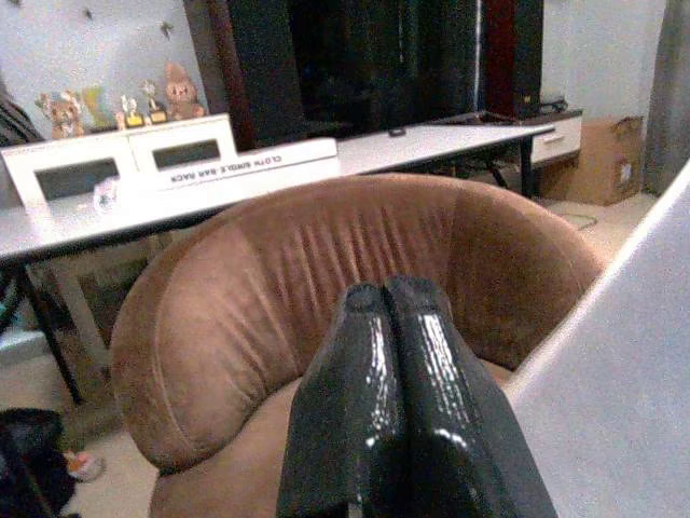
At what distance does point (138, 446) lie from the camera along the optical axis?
26.95 inches

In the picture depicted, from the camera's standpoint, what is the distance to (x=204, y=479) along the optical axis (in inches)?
27.11

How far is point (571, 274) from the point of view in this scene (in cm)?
74.1

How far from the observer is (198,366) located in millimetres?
729

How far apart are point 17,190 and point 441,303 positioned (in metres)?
1.70

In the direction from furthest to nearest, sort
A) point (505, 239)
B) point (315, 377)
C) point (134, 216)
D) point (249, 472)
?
point (134, 216), point (505, 239), point (249, 472), point (315, 377)

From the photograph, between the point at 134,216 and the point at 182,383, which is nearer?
the point at 182,383

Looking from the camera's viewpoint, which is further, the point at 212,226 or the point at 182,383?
the point at 212,226

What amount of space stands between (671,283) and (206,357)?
2.280 ft

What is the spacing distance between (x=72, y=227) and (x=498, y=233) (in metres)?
0.92

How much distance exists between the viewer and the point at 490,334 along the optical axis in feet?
2.82

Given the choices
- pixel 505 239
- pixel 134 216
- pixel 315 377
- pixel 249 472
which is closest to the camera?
pixel 315 377

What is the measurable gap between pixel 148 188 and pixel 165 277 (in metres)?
0.61

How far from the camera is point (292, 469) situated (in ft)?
0.21

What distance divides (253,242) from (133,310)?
0.26 meters

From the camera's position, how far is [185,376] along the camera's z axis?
2.307 ft

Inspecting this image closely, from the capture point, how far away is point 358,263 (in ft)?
3.00

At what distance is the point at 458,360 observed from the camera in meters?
0.07

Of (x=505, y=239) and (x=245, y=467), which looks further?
(x=505, y=239)

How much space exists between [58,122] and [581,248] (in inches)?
69.38

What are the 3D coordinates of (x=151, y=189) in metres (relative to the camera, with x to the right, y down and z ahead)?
(-0.570, -0.203, 1.278)

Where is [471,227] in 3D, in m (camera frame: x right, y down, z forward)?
(0.248, -0.063, 0.877)

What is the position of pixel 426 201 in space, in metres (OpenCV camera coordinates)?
(0.167, -0.122, 0.929)
